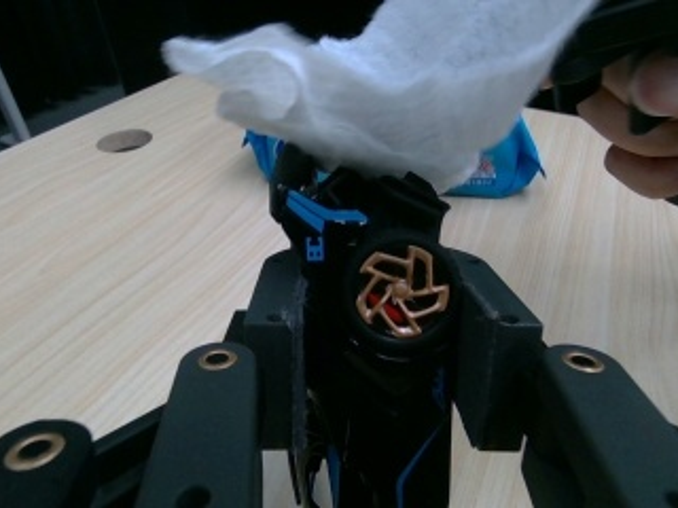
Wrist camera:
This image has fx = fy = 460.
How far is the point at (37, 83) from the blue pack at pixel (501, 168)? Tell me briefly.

I'd say 2037mm.

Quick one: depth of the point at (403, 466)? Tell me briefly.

About 88mm from the camera.

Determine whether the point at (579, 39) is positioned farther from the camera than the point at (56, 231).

no

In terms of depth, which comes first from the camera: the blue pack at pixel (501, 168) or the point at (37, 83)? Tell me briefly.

The blue pack at pixel (501, 168) is closer to the camera.

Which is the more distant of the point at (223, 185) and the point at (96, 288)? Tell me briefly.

The point at (223, 185) is further.

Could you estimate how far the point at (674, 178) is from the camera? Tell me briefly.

159mm or so.

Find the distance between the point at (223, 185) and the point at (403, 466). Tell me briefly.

My estimate is 306mm.

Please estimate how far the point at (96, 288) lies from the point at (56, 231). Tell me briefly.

I'd say 77mm.

